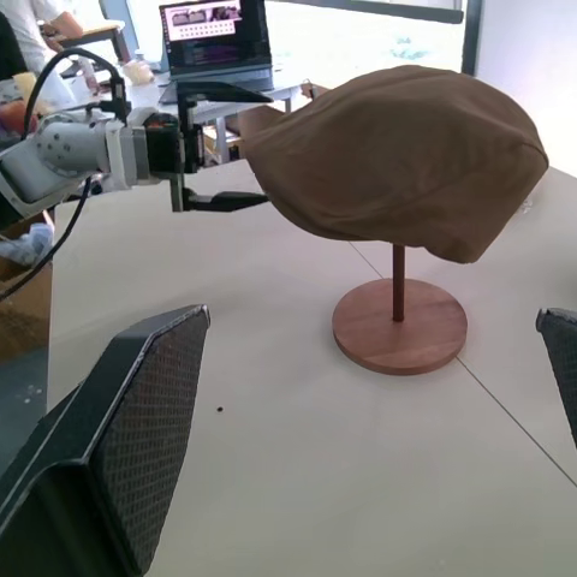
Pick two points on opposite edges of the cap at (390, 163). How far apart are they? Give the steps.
Actual size ≈ 13.9 cm
Edges: (376, 240), (409, 65)
Size in pixels = sqrt((409 - 376)^2 + (240 - 65)^2) = 178 px
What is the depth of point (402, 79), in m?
0.353
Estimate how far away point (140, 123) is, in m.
0.408
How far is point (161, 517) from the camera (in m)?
0.075
